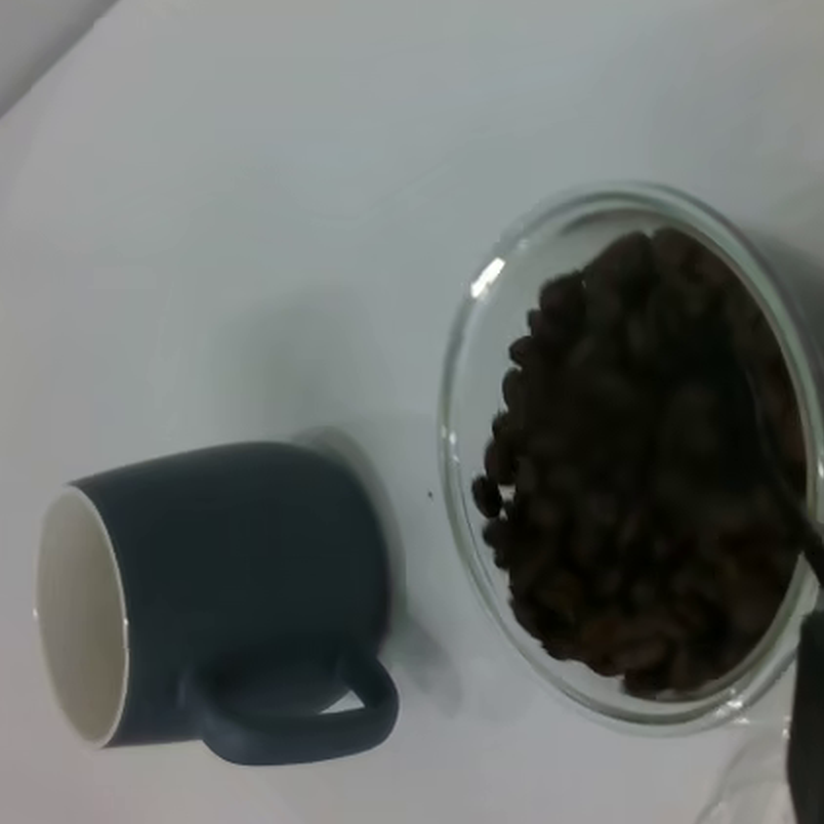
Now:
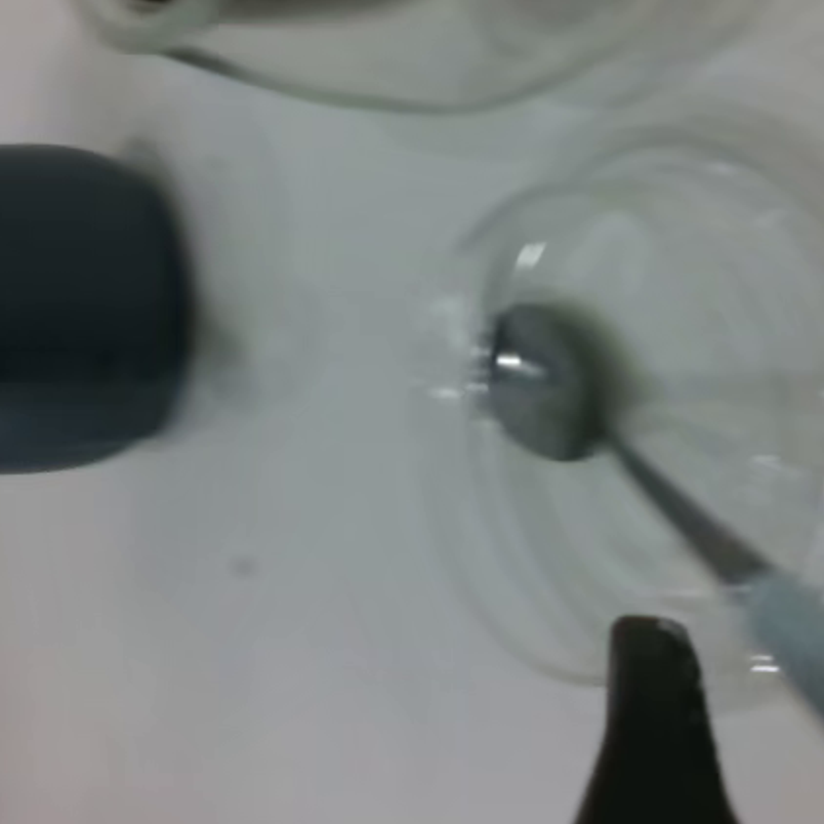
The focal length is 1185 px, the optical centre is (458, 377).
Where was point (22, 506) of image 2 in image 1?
hidden
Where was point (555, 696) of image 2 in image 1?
out of view
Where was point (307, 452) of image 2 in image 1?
[513, 772]
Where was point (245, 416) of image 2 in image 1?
[445, 714]
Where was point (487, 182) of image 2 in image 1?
hidden
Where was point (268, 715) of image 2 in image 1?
out of view
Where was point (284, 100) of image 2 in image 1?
hidden
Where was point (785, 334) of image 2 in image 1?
out of view
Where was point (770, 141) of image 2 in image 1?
out of view
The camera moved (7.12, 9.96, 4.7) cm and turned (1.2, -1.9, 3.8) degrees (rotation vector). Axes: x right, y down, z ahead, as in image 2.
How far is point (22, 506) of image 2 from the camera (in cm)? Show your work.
Same point in image 1: hidden, so can't triangulate
Depth ~ 47.7 cm
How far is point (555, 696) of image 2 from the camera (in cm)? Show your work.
Same point in image 1: out of view, so can't triangulate
Depth ~ 22.1 cm
